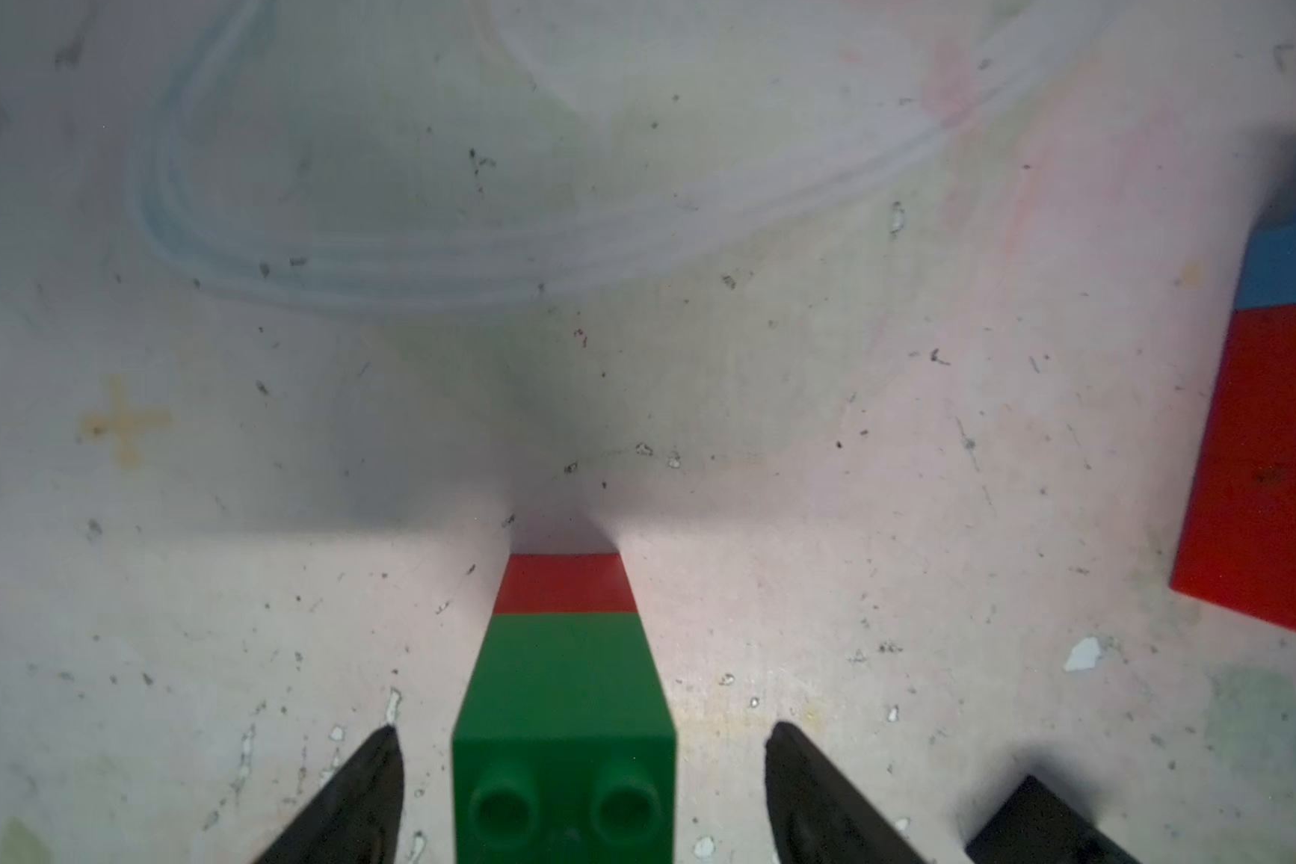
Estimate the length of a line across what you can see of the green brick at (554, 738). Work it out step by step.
Actual size ≈ 3.1 cm
Edges: (453, 738), (675, 738)
Apparent size = 675 - 453 = 222 px
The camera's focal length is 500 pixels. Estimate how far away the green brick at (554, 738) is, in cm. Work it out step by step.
Distance = focal length · actual size / apparent size = 500 · 3.1 / 222 = 7.0 cm
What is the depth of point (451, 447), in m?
0.140
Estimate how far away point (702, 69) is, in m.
0.130
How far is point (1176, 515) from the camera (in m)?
0.147
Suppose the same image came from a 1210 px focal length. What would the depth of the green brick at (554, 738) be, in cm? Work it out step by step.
Distance = focal length · actual size / apparent size = 1210 · 3.1 / 222 = 16.9 cm
